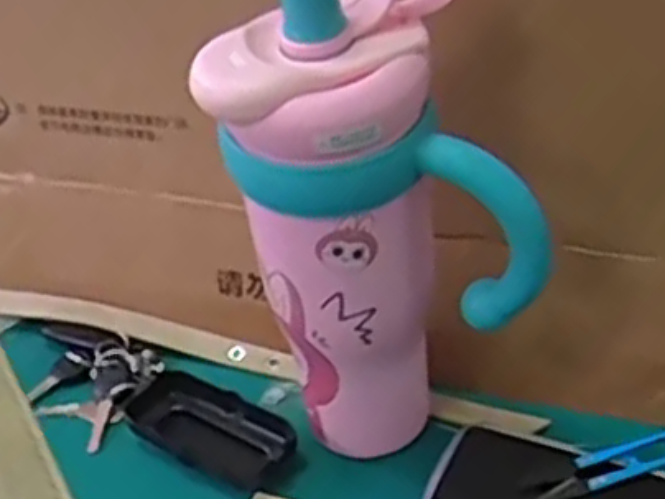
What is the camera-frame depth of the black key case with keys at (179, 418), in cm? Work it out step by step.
Edges: (34, 388), (297, 455)
Real span across the line of sight ~ 17.2 cm
Span in the image = sqrt((297 - 34)**2 + (455 - 388)**2) = 271 px
Focal length ~ 1030 px
Distance from the camera = focal length * real span / span in the image = 1030 * 17.2 / 271 = 65.4 cm
